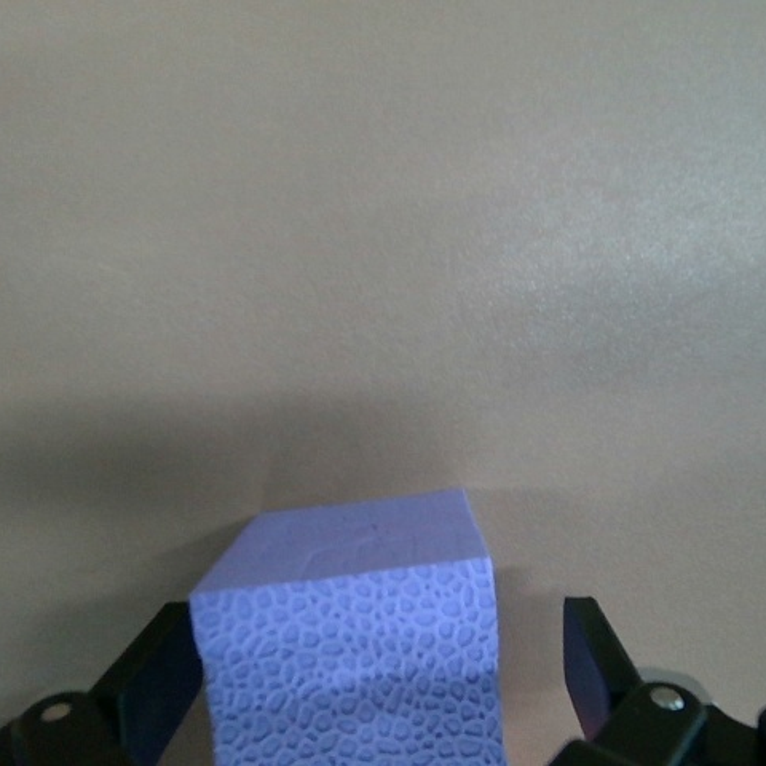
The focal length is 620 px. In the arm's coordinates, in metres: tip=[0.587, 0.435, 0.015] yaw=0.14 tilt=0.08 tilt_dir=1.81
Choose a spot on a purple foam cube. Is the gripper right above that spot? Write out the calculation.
Purple foam cube: pixel (347, 618)
Where the gripper would land: (382, 610)
Gap right in the picture ≈ -0.004 m
Gap up in the picture ≈ 0.017 m
Picture right, in the arm's axes = (cos(yaw), sin(yaw)) = (cos(0.14), sin(0.14)) = (0.990, 0.140)
Picture up, in the arm's axes = (-sin(yaw), cos(yaw)) = (-0.140, 0.990)
Move = gap right · picture right + gap up · picture up = -0.004 · (0.990, 0.140) + 0.017 · (-0.140, 0.990) = (-0.006, 0.016) m
Goal = tip + move = (0.587, 0.435) + (-0.006, 0.016) = (0.581, 0.451) m
Length of the move = √((-0.006)² + 0.016²) = 0.017 m
Lined up (within 0.02 m)? 0.017 < 0.02, so yes
